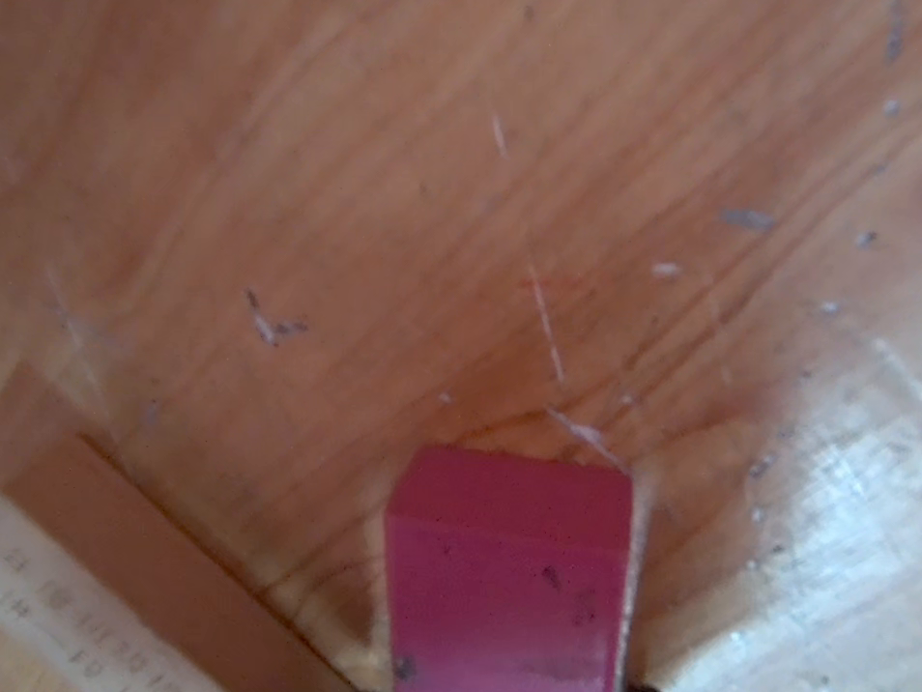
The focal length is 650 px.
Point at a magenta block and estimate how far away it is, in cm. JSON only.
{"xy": [503, 530], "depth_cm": 7.4}
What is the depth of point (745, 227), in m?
0.069
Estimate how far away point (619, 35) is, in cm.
6.5
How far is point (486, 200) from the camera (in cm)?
7.4
